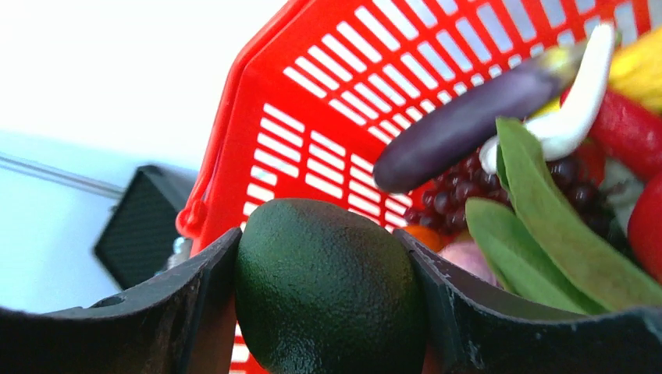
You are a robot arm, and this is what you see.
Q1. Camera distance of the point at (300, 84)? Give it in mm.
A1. 291mm

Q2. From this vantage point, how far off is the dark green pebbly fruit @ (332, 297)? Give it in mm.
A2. 91mm

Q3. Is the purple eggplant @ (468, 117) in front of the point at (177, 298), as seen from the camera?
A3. Nope

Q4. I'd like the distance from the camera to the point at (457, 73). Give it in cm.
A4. 25.6cm

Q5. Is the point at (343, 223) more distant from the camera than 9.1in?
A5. Nope

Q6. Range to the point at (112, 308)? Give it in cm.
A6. 6.5cm

